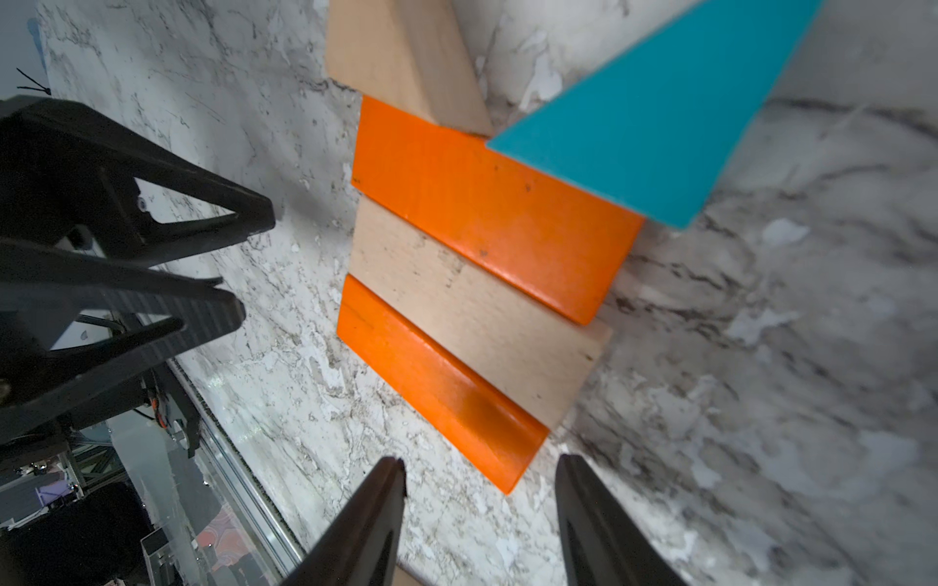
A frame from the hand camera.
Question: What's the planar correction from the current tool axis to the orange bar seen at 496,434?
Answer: Right by 0.7 centimetres, up by 0.9 centimetres.

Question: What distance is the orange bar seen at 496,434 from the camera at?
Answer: 9.8 centimetres.

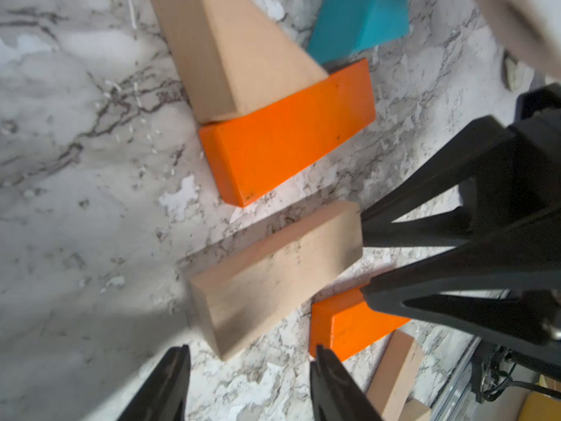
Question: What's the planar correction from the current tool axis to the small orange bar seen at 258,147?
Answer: Right by 0.4 centimetres, up by 5.9 centimetres.

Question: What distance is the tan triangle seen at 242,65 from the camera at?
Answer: 7.7 centimetres.

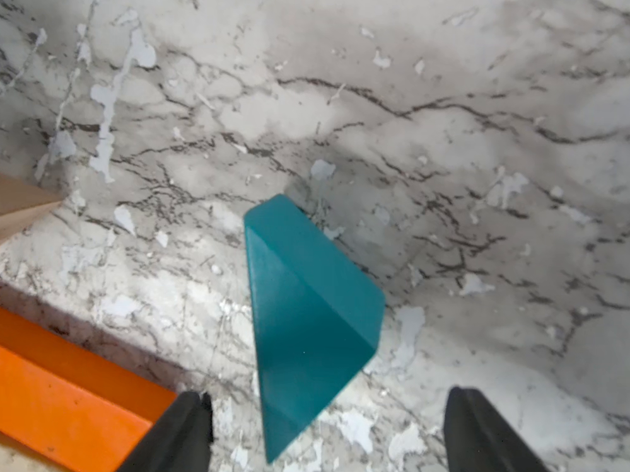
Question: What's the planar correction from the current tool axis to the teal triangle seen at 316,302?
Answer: Left by 0.1 centimetres, up by 2.7 centimetres.

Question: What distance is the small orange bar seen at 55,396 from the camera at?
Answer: 12.9 centimetres.

